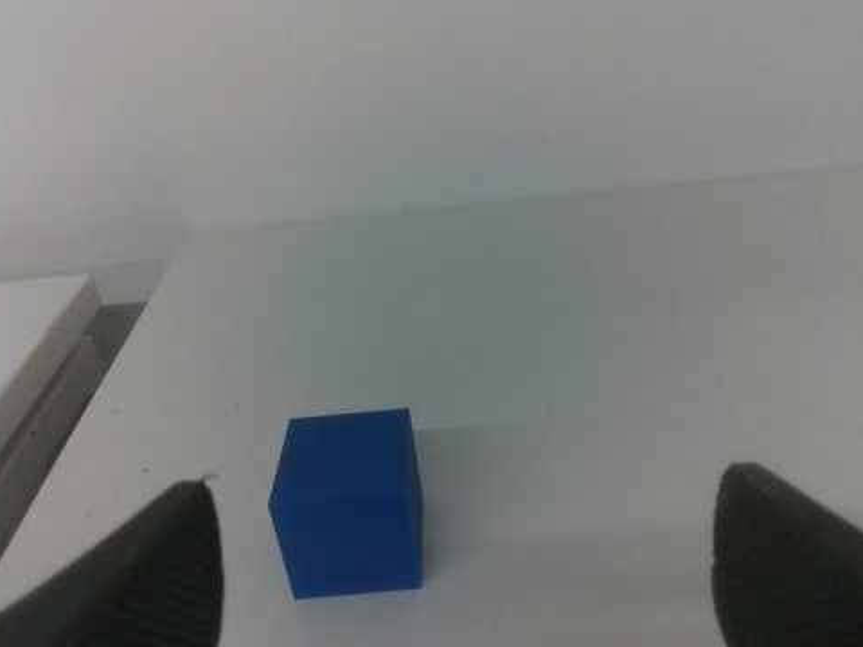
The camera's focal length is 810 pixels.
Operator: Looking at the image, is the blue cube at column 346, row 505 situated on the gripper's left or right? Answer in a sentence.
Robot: Horizontally, the blue cube at column 346, row 505 is offset from the gripper to the left.
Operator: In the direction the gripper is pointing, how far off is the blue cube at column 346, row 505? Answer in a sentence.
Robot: Projected onto the approach axis, the distance from the fingertips to the blue cube at column 346, row 505 comes to 6 in.
